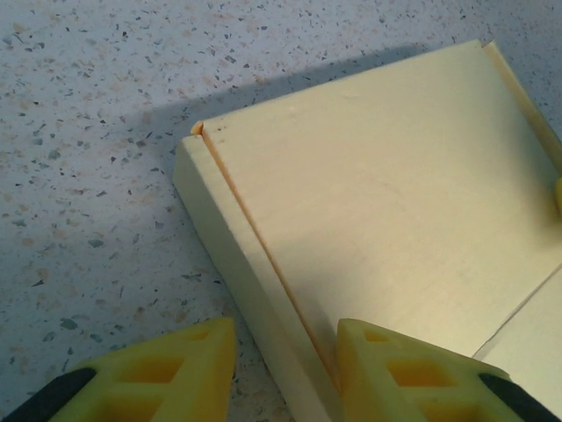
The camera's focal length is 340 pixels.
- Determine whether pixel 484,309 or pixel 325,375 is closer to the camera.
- pixel 325,375
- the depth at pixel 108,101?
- 13.1 cm
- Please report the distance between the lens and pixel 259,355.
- 12.3 cm
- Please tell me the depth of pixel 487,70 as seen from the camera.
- 15.8 cm
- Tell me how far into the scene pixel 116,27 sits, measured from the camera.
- 14.1 cm
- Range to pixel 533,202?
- 14.1 cm
